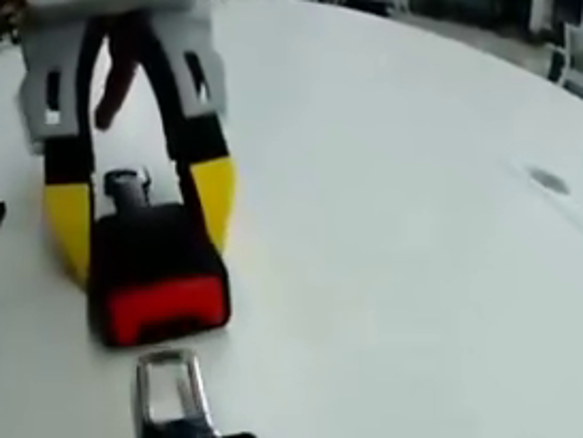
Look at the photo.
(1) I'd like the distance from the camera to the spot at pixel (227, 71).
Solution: Seen from the camera, the spot at pixel (227, 71) lies at a depth of 54.7 centimetres.
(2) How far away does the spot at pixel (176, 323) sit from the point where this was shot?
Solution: The z-distance from the camera to the spot at pixel (176, 323) is 16.1 centimetres.
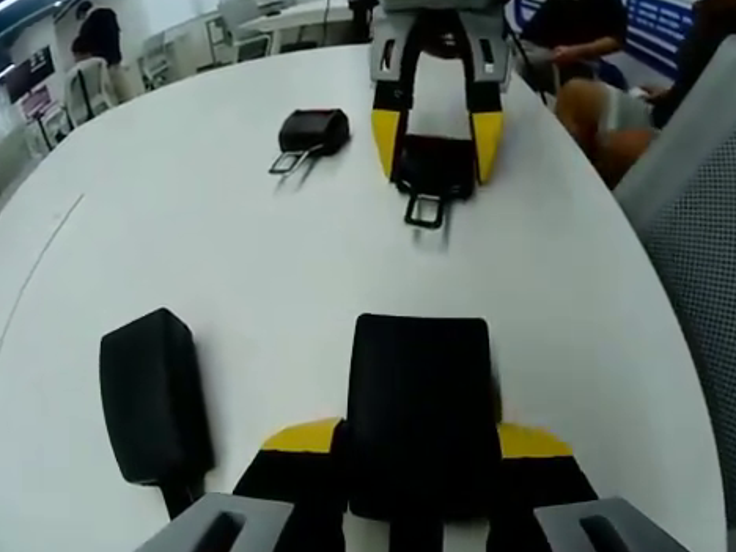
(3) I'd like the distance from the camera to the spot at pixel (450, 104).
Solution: Seen from the camera, the spot at pixel (450, 104) lies at a depth of 30.1 centimetres.
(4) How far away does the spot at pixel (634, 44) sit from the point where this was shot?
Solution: The z-distance from the camera to the spot at pixel (634, 44) is 104.6 centimetres.
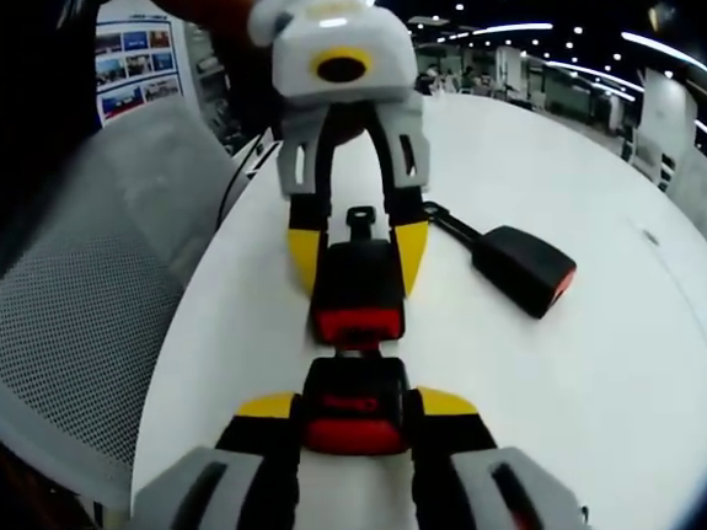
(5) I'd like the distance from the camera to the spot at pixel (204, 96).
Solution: Seen from the camera, the spot at pixel (204, 96) lies at a depth of 167.0 centimetres.
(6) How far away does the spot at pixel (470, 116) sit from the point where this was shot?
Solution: The z-distance from the camera to the spot at pixel (470, 116) is 67.6 centimetres.
